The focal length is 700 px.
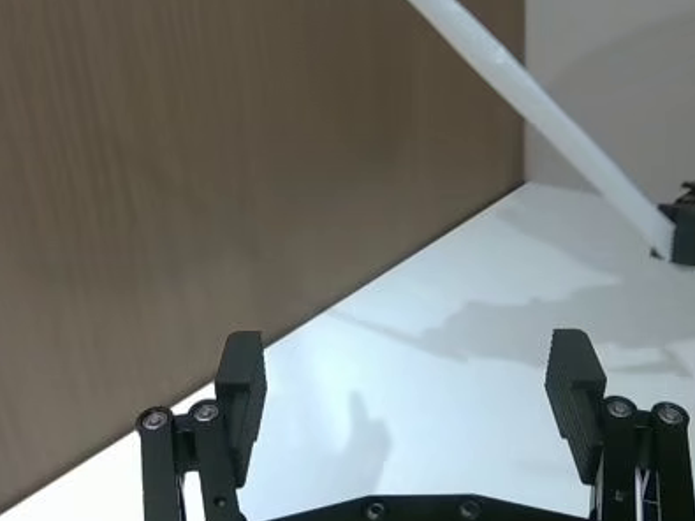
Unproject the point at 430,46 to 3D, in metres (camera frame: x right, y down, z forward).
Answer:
(0.084, -0.217, 0.687)

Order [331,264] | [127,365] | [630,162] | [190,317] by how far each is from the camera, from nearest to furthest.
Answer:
[127,365] < [190,317] < [331,264] < [630,162]

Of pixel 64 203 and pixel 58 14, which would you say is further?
pixel 64 203

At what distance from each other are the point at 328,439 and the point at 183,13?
312 millimetres

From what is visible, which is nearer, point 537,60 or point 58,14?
point 58,14

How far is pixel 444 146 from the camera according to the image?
0.750m

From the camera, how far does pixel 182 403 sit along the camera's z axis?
21.86 inches

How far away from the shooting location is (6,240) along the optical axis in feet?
1.379

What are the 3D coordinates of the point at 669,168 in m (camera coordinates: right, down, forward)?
(0.370, -0.106, 0.771)

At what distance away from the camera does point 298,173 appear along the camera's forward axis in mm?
594

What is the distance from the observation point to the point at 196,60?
19.16 inches

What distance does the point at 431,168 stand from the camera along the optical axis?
742 millimetres

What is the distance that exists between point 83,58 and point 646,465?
1.293 feet

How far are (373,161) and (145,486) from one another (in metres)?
0.539

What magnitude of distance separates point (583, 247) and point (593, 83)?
209 mm

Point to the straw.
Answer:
(437,16)

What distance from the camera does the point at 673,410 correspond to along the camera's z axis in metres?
0.155

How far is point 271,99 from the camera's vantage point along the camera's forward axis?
1.805ft
